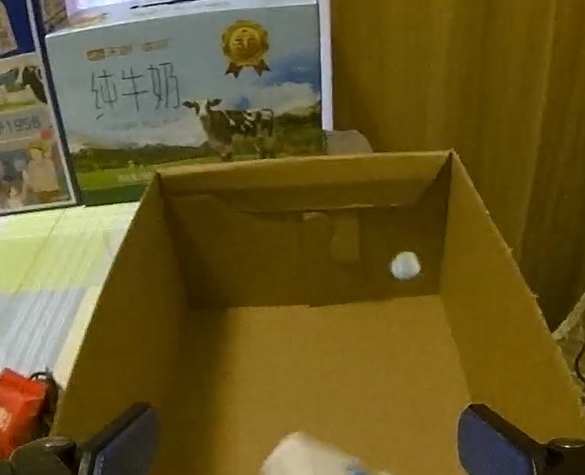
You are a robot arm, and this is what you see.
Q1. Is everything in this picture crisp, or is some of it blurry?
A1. Some of it is blurry, especially the whitish object at the bottom edge, and the whole picture is a bit soft.

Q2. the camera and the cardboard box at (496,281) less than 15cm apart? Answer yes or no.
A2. no

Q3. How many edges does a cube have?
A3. A cube has 12 edges.

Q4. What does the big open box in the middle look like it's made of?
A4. Brown cardboard

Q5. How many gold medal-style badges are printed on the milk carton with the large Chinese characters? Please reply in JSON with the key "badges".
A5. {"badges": 1}

